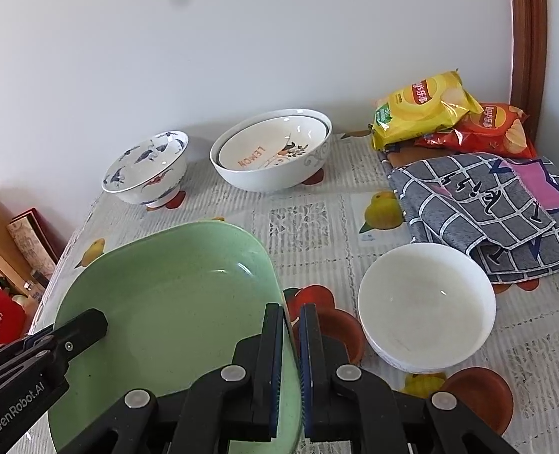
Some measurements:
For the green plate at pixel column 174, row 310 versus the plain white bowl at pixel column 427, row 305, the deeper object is the plain white bowl.
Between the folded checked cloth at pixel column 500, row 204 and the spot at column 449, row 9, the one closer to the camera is the folded checked cloth at pixel column 500, row 204.
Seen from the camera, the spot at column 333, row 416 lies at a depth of 6.5 cm.
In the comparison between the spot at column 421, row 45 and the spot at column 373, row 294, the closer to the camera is the spot at column 373, row 294.
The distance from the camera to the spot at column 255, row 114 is 56.7 cm.
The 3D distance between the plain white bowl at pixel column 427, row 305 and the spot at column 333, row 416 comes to 24.2 cm.
